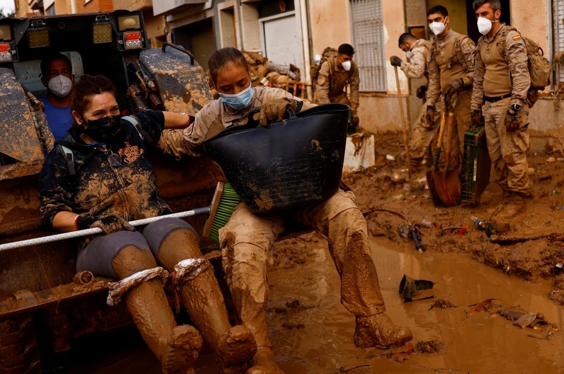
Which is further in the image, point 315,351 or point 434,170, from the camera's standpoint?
point 434,170

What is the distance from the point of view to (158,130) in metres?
3.73

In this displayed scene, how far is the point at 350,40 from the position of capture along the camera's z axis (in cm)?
1177

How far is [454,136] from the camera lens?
6.37 m

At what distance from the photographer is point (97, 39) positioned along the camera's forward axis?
523cm

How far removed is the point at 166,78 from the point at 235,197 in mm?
1834

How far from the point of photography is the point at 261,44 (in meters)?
16.1

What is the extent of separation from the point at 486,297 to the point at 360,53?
7.88 metres

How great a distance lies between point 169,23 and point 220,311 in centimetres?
1980

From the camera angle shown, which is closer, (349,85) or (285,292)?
(285,292)

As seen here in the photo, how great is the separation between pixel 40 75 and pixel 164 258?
333cm

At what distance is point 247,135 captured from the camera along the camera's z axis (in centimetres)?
284

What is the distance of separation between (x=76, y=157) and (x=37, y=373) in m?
1.21

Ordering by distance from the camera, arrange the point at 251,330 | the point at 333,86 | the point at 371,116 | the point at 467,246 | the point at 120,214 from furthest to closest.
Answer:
1. the point at 371,116
2. the point at 333,86
3. the point at 467,246
4. the point at 120,214
5. the point at 251,330

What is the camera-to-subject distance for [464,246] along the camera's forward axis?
5.47 metres

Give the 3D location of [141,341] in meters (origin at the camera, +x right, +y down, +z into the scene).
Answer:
(-0.91, 1.00, 4.21)

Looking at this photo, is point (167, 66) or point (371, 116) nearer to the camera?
point (167, 66)

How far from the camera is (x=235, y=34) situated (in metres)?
17.0

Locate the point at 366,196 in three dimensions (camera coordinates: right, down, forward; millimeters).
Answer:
(1019, 110, 7623)

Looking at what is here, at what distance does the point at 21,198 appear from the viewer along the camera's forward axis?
3.84 metres

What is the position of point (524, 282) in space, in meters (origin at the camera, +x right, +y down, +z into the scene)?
(1.77, 0.69, 4.65)

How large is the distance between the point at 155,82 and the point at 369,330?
272cm

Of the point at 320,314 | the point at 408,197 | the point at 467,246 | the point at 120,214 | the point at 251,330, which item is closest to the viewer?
the point at 251,330
